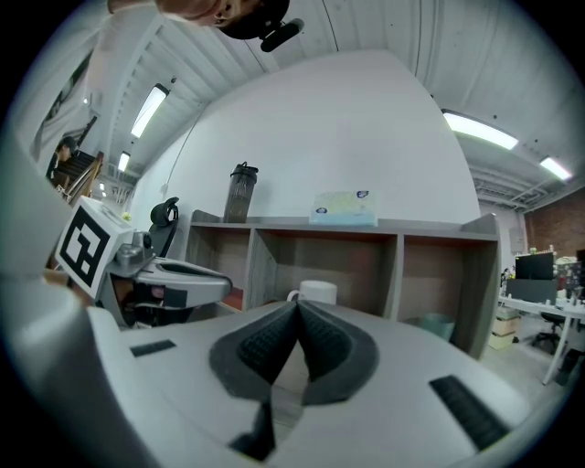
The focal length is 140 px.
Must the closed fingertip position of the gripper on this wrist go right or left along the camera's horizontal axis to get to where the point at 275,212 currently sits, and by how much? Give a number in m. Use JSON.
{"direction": "left", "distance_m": 0.060}

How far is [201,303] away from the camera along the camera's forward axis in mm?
119

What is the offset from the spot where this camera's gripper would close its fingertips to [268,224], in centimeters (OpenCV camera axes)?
(-5.4, -7.1, 20.3)

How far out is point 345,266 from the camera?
1.161ft

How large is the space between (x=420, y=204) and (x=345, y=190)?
22.1cm

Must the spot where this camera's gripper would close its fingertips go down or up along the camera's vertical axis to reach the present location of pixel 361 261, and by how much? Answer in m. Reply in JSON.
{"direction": "down", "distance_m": 0.025}

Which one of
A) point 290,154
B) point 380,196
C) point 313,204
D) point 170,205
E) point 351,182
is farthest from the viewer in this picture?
point 170,205

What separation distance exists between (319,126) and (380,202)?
1.288ft

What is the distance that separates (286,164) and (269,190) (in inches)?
4.66

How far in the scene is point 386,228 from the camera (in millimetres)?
221

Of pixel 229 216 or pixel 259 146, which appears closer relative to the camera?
pixel 229 216

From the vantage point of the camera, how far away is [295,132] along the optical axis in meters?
0.513

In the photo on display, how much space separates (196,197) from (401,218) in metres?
0.961

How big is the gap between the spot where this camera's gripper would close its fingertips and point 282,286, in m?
0.321

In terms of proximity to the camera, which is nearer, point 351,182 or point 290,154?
point 351,182

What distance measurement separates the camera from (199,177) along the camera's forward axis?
2.405 feet

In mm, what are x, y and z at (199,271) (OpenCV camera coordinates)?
(-126, 51, 158)

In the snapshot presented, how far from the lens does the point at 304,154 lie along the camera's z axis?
0.470 m

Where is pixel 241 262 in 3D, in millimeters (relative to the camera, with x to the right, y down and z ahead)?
(-191, 109, 470)

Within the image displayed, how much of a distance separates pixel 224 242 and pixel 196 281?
0.441m

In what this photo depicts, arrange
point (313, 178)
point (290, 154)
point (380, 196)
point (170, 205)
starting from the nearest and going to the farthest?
point (380, 196) → point (313, 178) → point (290, 154) → point (170, 205)

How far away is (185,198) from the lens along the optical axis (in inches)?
29.90

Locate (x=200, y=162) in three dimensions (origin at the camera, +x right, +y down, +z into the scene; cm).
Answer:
(-65.2, -48.4, 78.5)

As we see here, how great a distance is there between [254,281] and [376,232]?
288mm

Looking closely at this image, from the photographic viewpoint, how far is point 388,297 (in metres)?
0.225

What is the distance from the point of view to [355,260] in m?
0.348

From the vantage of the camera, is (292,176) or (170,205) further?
(170,205)
